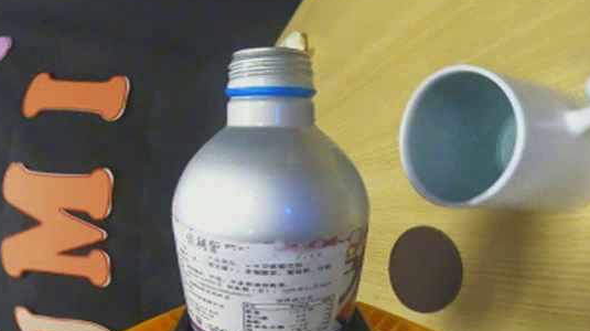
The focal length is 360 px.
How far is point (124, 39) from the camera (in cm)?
62.4
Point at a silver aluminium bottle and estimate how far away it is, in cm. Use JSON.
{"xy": [270, 214], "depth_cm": 9.2}
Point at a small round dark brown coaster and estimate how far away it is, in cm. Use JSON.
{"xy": [426, 269], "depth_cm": 21.5}
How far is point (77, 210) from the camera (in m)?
0.63
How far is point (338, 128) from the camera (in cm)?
34.7
